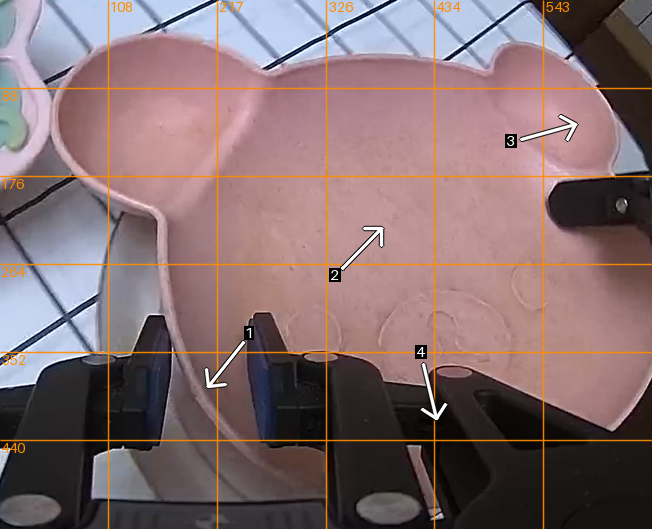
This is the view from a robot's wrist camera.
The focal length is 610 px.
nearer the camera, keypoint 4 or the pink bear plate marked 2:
keypoint 4
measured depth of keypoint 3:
0.254 m
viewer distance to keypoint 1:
0.159 m
